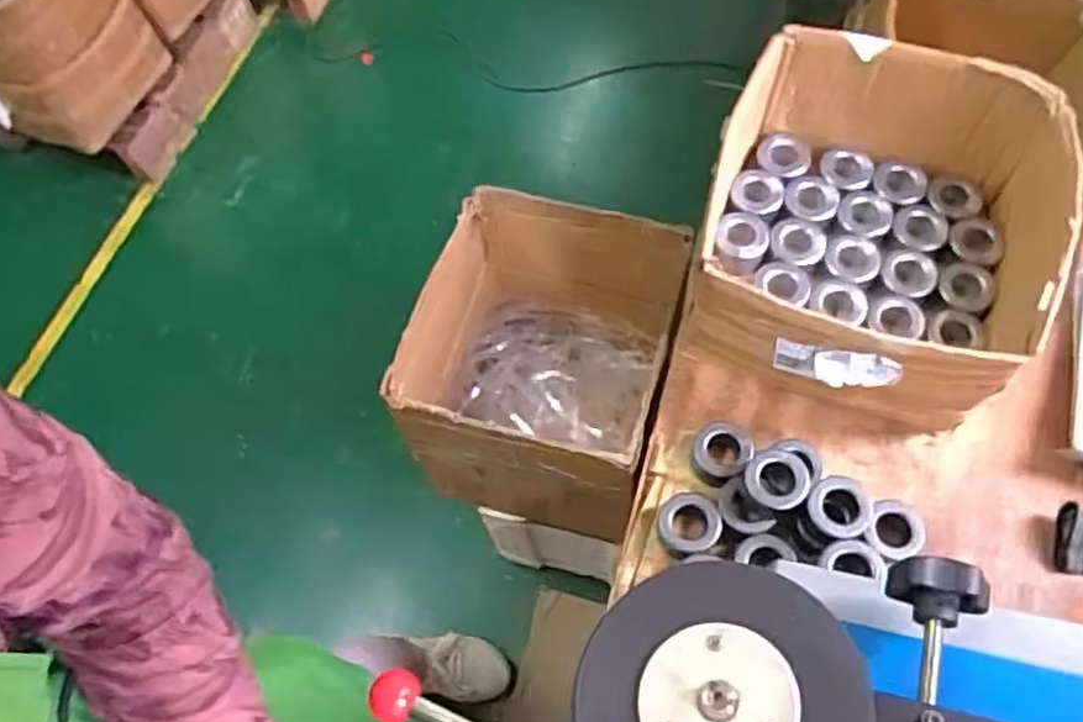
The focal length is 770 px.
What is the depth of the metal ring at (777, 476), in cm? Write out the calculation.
Edge pixels: (741, 481), (813, 481)
Actual size ~ 6.9 cm
Size in pixels = 813 - 741 = 72 px
Depth = focal length * actual size / size in pixels = 770 * 6.9 / 72 = 73.8 cm
